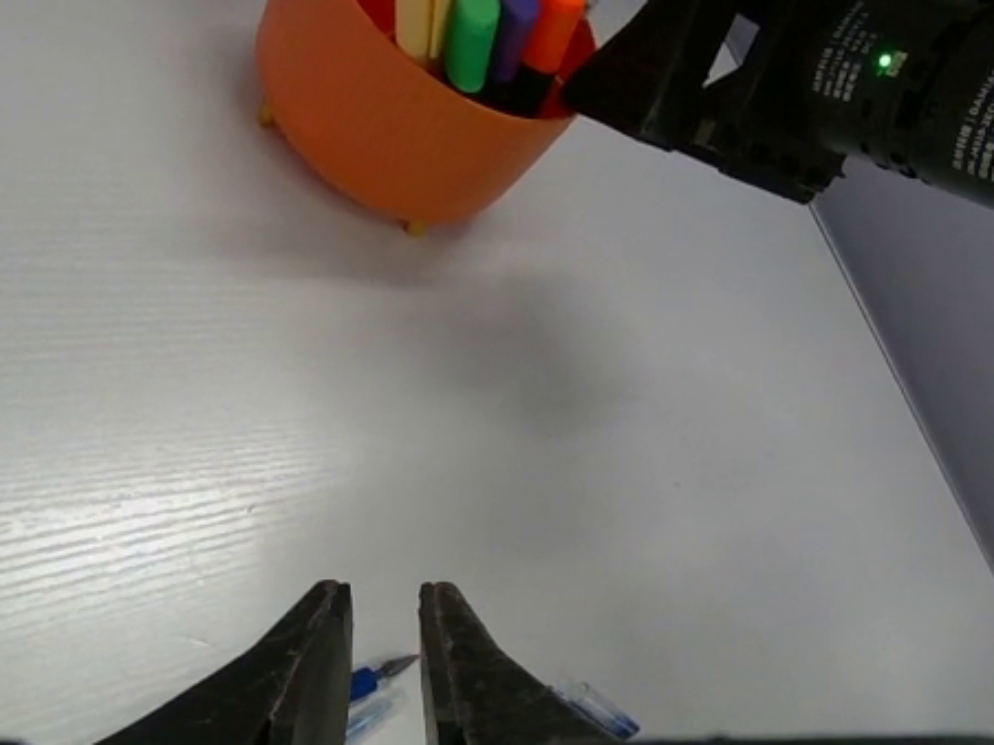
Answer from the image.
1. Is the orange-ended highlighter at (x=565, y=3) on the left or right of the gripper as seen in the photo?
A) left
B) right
B) right
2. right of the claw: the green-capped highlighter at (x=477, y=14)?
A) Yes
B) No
A) Yes
